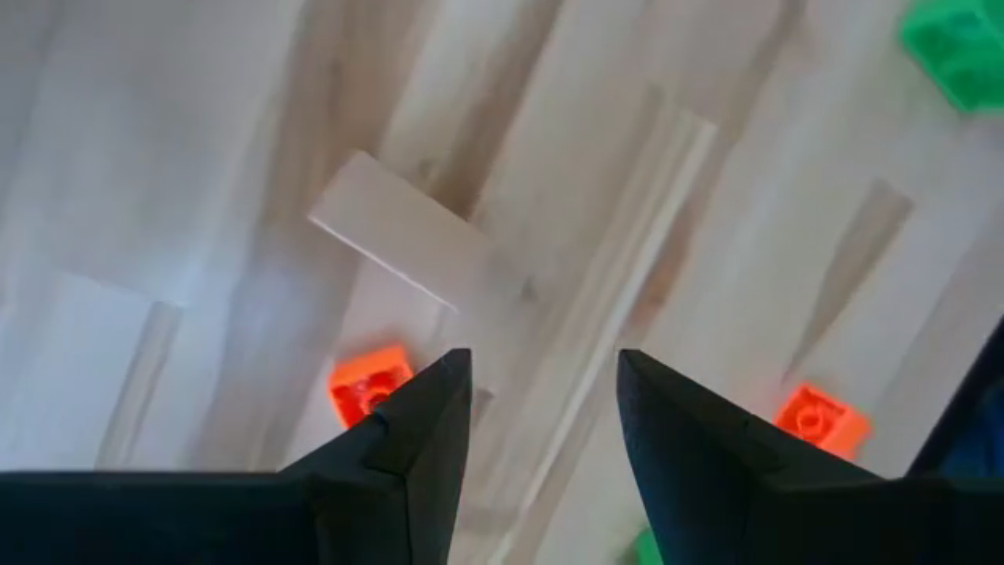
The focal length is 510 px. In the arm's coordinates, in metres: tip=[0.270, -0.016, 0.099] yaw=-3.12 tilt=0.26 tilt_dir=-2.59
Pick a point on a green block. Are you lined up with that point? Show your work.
Green block: at (949, 29)
Where the gripper would land: (470, 275)
Error right in the image ≈ 0.218 m
Error up in the image ≈ 0.106 m
Image right, in the arm's axes = (cos(yaw), sin(yaw)) = (cos(-3.12), sin(-3.12)) = (-1.000, -0.022)
Image up, in the arm's axes = (-sin(yaw), cos(yaw)) = (0.022, -1.000)
Move = error right · image right + error up · image up = 0.218 · (-1.000, -0.022) + 0.106 · (0.022, -1.000) = (-0.216, -0.111) m
Goal = tip + move = (0.270, -0.016) + (-0.216, -0.111) = (0.054, -0.127) m
Length of the move = √((-0.216)² + (-0.111)²) = 0.243 m
Lined up (within 0.02 m)? 0.243 ≥ 0.02, so no
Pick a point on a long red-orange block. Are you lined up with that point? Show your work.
Long red-orange block: at (367, 377)
Where the gripper would land: (470, 275)
Error right in the image ≈ -0.045 m
Error up in the image ≈ -0.035 m
Image right, in the arm's axes = (cos(yaw), sin(yaw)) = (cos(-3.12), sin(-3.12)) = (-1.000, -0.022)
Image up, in the arm's axes = (-sin(yaw), cos(yaw)) = (0.022, -1.000)
Move = error right · image right + error up · image up = -0.045 · (-1.000, -0.022) + (-0.035) · (0.022, -1.000) = (0.044, 0.036) m
Goal = tip + move = (0.270, -0.016) + (0.044, 0.036) = (0.314, 0.020) m
Length of the move = √(0.044² + 0.036²) = 0.057 m
Lined up (within 0.02 m)? 0.057 ≥ 0.02, so no
